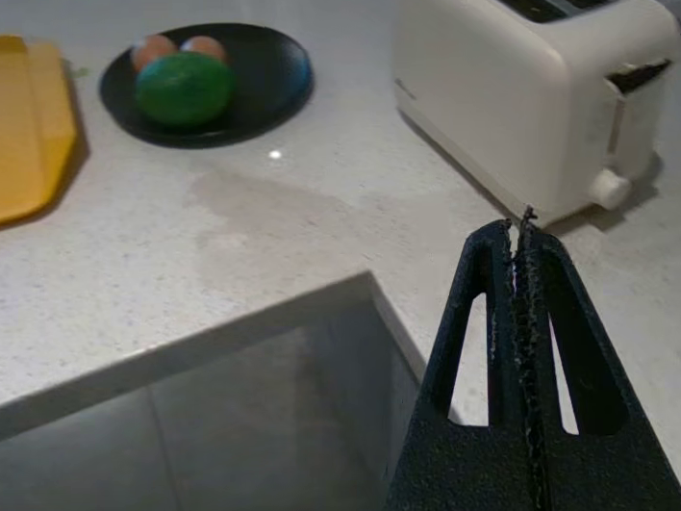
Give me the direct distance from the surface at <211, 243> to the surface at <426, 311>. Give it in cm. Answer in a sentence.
Measured point to point, the surface at <211, 243> and the surface at <426, 311> are 17.9 cm apart.
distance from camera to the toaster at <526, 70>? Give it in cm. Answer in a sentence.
The toaster at <526, 70> lies at roughly 39.6 cm from the camera.
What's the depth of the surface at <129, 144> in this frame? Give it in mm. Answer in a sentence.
The estimated depth of the surface at <129, 144> from the camera is 601 mm.
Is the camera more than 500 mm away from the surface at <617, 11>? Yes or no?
no
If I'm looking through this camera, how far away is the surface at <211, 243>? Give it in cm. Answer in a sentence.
The distance from the camera to the surface at <211, 243> is 50.7 cm.
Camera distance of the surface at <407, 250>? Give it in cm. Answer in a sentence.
Measured from the camera, the surface at <407, 250> is 48.3 cm away.
